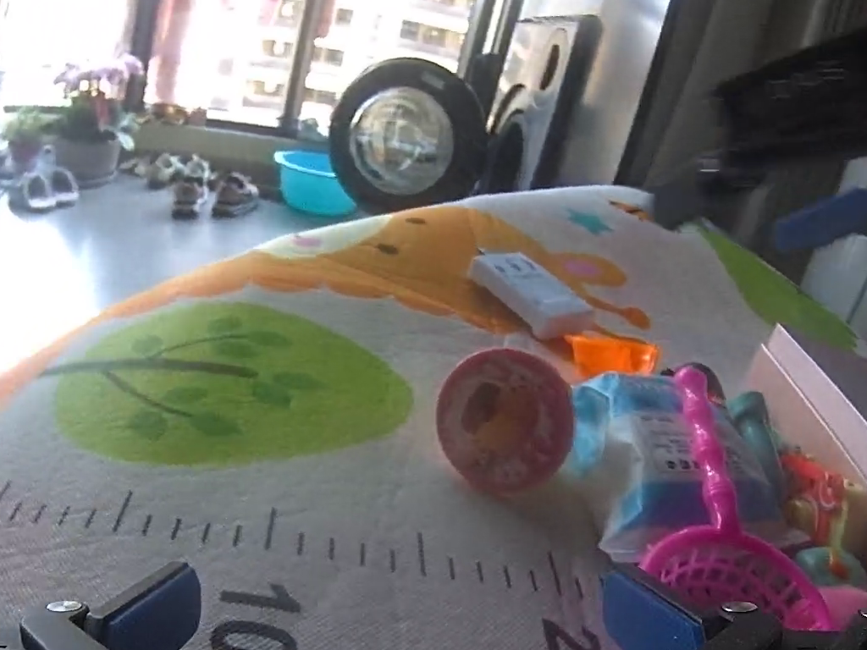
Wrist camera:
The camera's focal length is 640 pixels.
> If this picture were rotated 90 degrees clockwise, which of the white power strip or the blue packet at (677, 449) would be further left? Return JSON.
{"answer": "the blue packet"}
> Suppose the blue packet at (677, 449) is rotated so it points at the white power strip. Does it then point right or left in the camera's view? Return JSON.
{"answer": "left"}
> If a reach ended at the pink tape roll instead of the blue packet at (677, 449), which way must the arm go to fix it, left or right? Return JSON.
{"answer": "right"}
> To find the orange mould in a copy of this photo rotated 180 degrees, should you look on the left or right? Return JSON.
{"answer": "left"}
